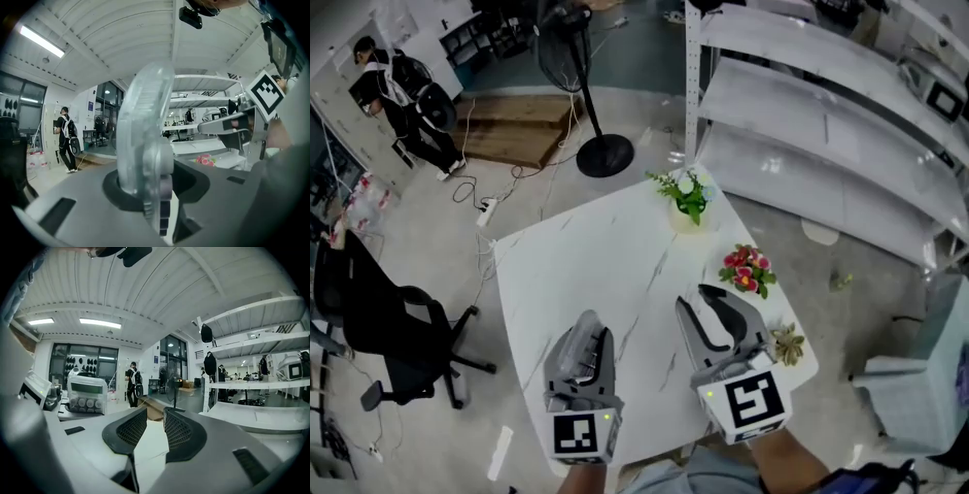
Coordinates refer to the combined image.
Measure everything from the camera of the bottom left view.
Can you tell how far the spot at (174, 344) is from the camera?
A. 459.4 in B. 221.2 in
B.
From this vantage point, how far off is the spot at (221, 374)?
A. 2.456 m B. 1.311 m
B.
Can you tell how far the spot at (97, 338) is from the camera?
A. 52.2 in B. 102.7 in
B.
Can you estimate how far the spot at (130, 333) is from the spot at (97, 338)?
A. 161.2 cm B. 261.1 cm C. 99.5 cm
A.
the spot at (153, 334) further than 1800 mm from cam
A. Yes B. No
A.
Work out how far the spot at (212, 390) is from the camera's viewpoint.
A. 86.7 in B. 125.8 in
A.
